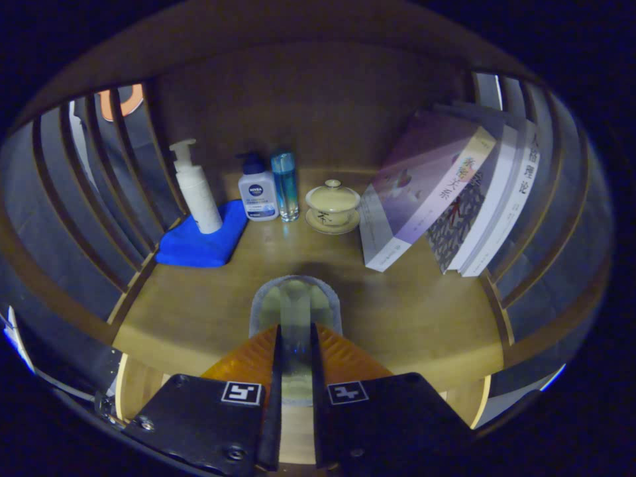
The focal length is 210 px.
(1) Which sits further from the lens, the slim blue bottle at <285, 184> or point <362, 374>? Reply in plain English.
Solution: That's the slim blue bottle at <285, 184>.
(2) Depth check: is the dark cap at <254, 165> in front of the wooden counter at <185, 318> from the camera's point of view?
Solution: No.
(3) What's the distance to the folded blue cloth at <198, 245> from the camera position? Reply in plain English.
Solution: Maybe 27.8 cm.
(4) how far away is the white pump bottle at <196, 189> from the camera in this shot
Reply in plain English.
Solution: The depth is 27.9 cm.
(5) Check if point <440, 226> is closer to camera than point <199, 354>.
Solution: No.
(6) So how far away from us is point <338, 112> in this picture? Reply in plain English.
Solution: 25.9 cm, roughly.
